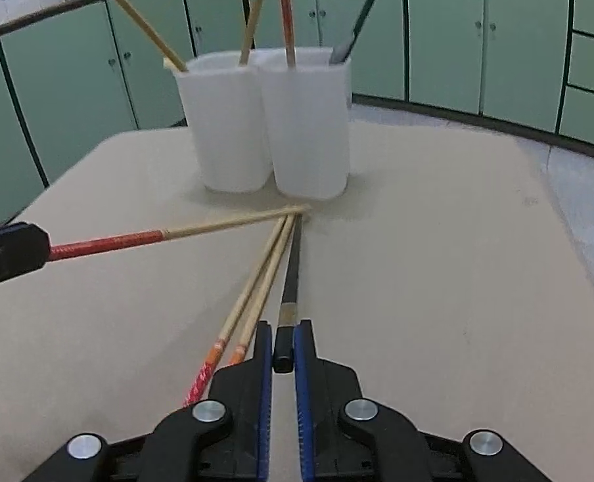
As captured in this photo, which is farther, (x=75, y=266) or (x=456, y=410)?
(x=75, y=266)

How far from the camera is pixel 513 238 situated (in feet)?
0.95

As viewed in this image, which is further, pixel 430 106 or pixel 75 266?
pixel 430 106

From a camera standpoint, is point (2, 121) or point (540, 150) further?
point (540, 150)

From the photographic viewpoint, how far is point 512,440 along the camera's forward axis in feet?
0.55

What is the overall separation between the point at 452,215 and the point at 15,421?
0.36 m

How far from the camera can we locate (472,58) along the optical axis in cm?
150.7

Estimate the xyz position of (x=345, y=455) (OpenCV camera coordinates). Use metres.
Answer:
(0.010, 0.043, 0.072)

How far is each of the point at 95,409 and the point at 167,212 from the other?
0.21 m

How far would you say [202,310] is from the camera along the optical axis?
26.5cm

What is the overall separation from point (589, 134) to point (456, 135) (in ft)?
4.71

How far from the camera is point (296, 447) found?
7.23 inches

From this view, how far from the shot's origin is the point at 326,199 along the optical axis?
36.0 cm

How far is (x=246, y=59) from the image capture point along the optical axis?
30.4cm

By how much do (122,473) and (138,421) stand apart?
15.5cm

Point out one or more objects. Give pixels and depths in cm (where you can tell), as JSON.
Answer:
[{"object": "black chopstick", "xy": [292, 268]}, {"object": "red chopstick", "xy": [125, 241]}, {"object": "beige table", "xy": [447, 274], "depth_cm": 27.0}]

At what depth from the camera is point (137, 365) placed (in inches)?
9.08

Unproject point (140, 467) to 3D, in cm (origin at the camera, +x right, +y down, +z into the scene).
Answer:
(-2.8, 4.1, 6.0)
